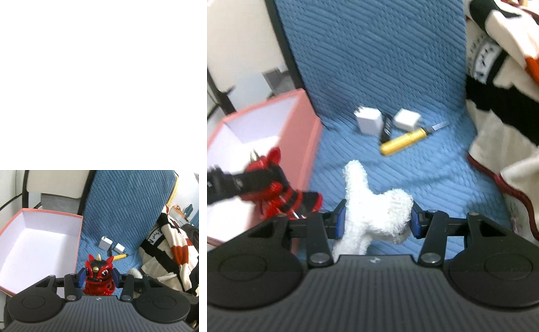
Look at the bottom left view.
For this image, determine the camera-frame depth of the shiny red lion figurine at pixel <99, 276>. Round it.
13 centimetres
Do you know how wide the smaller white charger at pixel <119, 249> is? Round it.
5 centimetres
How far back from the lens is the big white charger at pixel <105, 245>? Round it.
43 centimetres
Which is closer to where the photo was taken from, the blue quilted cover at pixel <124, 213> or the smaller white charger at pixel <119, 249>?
the blue quilted cover
